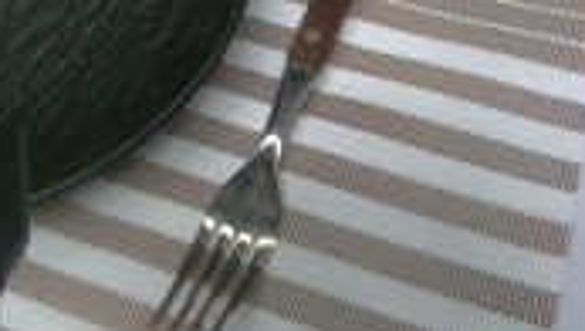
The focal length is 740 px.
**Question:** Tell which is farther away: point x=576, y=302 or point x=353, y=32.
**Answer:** Point x=353, y=32

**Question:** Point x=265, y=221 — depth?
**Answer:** 0.243 meters

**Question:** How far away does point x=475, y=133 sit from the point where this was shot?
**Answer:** 0.252 meters

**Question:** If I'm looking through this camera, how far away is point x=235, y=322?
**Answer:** 0.230 meters

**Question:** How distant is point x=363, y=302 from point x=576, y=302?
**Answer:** 0.063 meters

